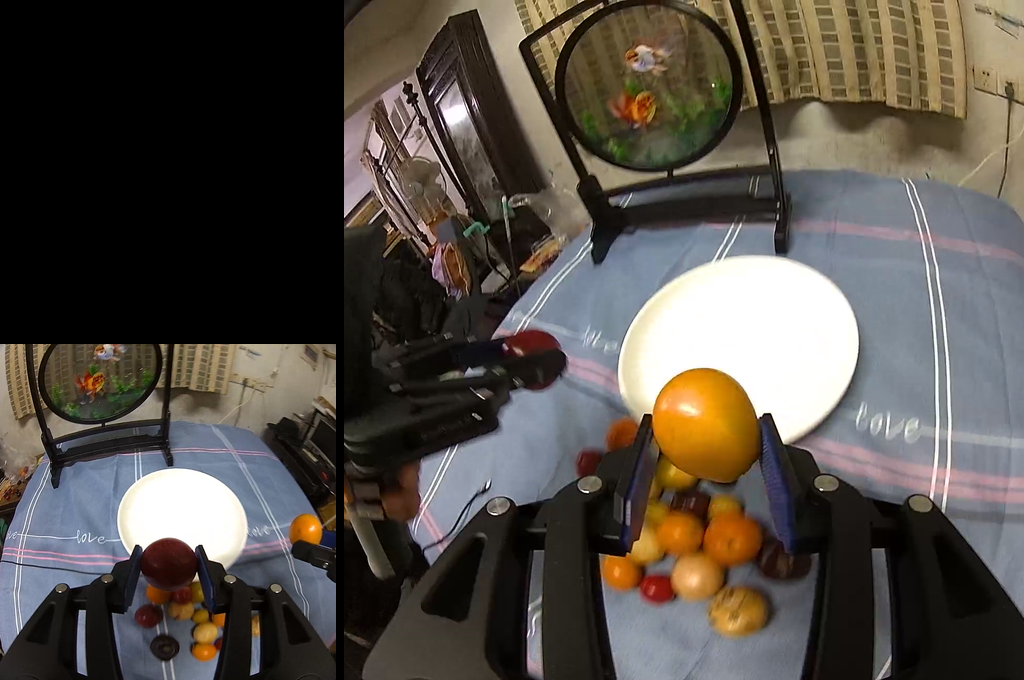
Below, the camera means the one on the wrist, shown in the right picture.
**Question:** Tell me the width of the orange fruit near (706, 440) in the real world. Answer in a sentence.
**Answer:** My estimate is 41 millimetres.

